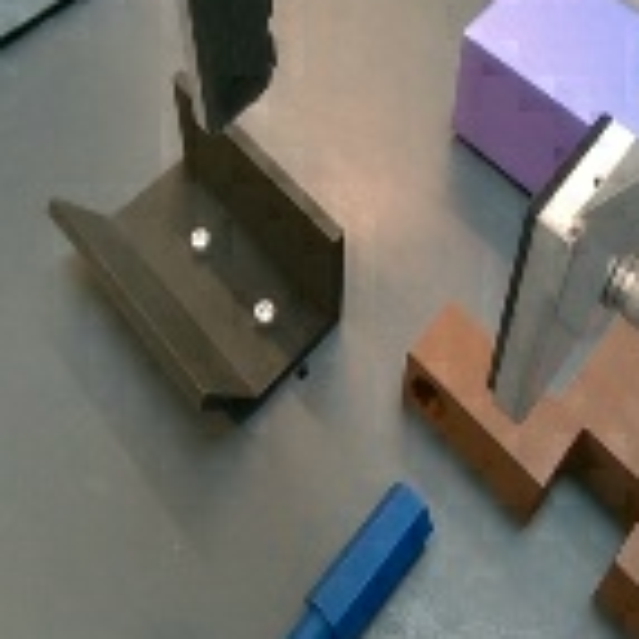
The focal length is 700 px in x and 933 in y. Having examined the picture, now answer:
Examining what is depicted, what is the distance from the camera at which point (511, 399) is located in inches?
5.33

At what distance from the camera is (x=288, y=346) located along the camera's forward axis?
0.340 metres

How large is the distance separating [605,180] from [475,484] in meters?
0.220

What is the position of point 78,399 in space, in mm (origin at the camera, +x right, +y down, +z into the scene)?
(-116, 29, 334)

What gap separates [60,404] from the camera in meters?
0.333

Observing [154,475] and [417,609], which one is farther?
[154,475]

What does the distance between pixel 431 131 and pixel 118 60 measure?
0.653ft

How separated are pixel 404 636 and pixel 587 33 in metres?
0.253

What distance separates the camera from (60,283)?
366mm

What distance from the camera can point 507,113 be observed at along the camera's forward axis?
0.374 meters

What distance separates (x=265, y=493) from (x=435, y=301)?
117 millimetres

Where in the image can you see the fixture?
(207, 274)

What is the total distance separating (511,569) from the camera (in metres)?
0.294

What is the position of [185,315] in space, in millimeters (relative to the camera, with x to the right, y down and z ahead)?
(-66, -1, 343)

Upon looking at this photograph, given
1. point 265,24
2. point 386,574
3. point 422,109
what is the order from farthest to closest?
point 422,109, point 386,574, point 265,24

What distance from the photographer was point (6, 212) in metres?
0.389

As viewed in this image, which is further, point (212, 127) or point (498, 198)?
point (498, 198)

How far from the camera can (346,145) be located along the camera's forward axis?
41.1 cm
